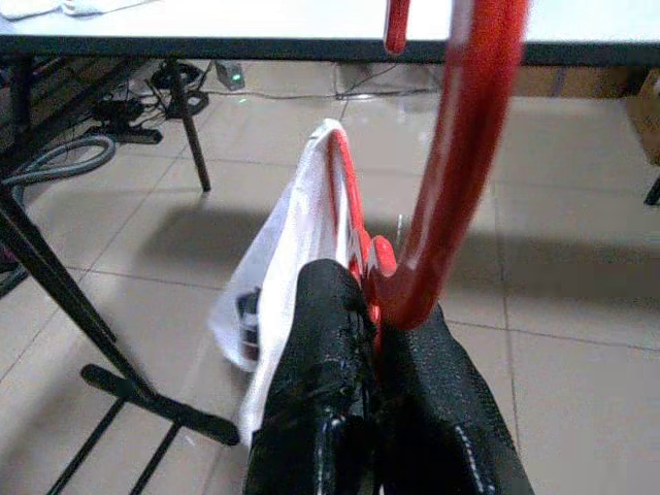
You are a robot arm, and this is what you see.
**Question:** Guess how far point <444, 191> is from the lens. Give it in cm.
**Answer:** The camera is 5.9 centimetres from point <444, 191>.

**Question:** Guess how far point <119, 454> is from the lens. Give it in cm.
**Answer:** The camera is 79.0 centimetres from point <119, 454>.

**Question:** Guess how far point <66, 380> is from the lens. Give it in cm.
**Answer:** The camera is 90.0 centimetres from point <66, 380>.

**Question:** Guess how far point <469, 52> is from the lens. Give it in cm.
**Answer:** The camera is 5.2 centimetres from point <469, 52>.

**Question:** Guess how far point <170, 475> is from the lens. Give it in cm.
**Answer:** The camera is 76.1 centimetres from point <170, 475>.

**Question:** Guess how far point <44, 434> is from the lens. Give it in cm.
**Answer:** The camera is 82.6 centimetres from point <44, 434>.

